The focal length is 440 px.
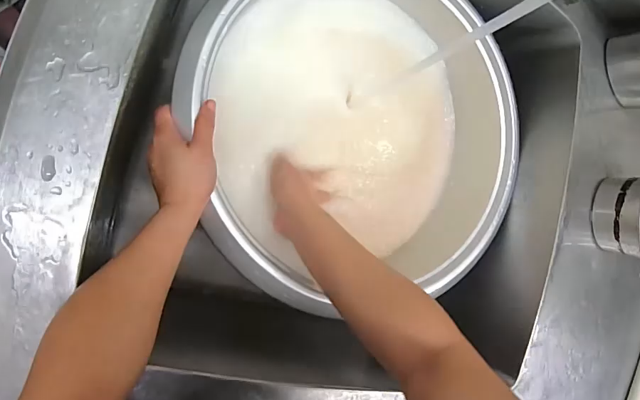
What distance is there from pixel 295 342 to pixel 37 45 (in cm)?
61.1

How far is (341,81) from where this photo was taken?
57.2cm

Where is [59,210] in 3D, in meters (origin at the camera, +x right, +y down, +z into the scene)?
(-0.192, 0.004, 0.284)

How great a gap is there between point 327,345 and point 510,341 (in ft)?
1.094

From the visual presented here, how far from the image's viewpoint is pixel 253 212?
47.8 centimetres

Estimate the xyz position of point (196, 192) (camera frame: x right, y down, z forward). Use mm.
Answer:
(-110, -7, 382)

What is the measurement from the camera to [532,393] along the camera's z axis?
1.668 ft

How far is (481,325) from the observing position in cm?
57.3

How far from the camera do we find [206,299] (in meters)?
0.681

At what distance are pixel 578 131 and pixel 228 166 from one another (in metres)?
0.458

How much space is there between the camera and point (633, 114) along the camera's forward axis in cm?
58.7

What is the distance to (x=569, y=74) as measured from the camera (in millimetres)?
538

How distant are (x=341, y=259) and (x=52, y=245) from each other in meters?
0.251

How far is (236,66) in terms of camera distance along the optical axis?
465mm

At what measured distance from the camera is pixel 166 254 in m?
0.336

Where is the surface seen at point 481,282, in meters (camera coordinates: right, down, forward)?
(0.237, 0.116, 0.602)
